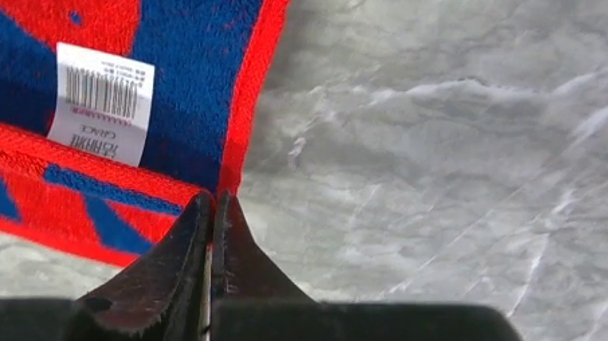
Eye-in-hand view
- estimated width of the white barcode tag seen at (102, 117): 2.7 cm.
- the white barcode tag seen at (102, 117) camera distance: 15.4 cm.
